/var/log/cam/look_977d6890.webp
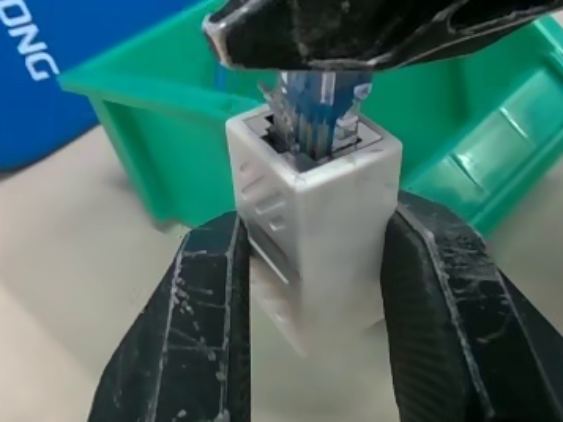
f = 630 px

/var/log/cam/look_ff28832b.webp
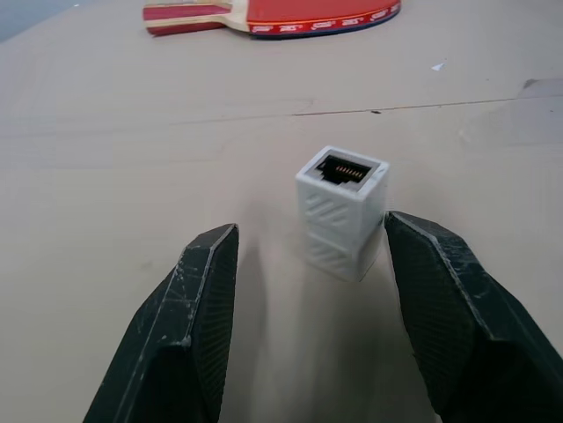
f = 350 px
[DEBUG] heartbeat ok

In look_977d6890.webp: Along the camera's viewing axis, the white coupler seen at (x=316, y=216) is 8.2 cm out.
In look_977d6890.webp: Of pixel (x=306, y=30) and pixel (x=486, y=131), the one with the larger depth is pixel (x=486, y=131).
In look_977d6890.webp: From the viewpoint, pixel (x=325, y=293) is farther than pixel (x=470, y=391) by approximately 3.3 cm.
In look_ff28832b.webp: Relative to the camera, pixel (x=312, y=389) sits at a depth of 8.2 cm.
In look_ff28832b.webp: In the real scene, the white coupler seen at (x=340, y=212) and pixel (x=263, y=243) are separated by 3.6 cm, point to point.
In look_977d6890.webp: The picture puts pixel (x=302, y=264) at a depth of 8.7 cm.
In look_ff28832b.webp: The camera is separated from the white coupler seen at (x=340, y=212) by 9.0 cm.
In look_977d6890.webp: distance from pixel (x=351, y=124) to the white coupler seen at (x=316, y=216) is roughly 1.3 cm
